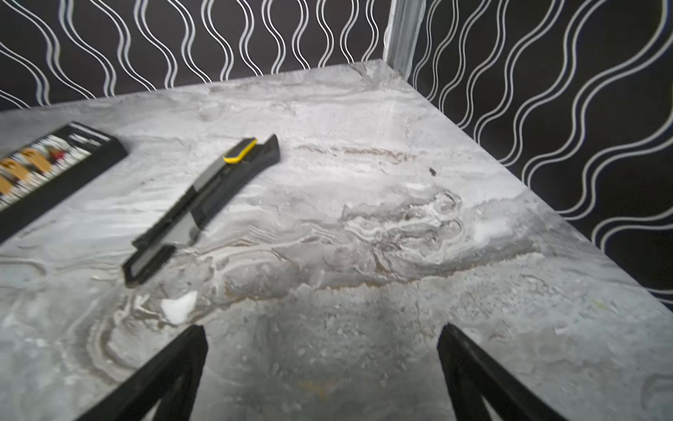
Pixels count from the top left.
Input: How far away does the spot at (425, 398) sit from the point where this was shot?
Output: 12.0 centimeters.
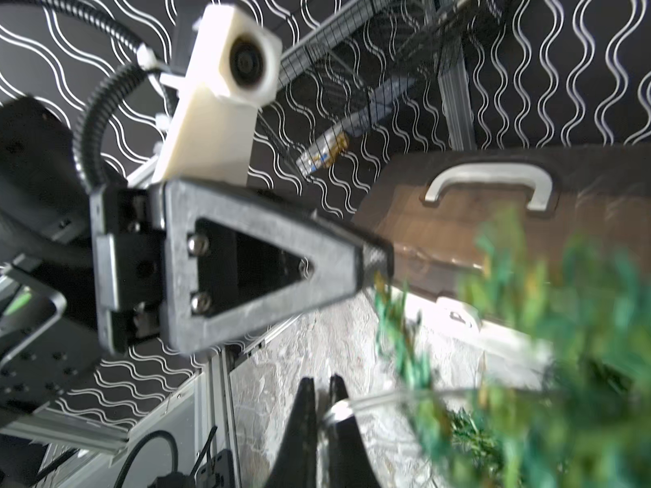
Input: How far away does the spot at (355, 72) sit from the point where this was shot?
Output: 47.7 centimeters.
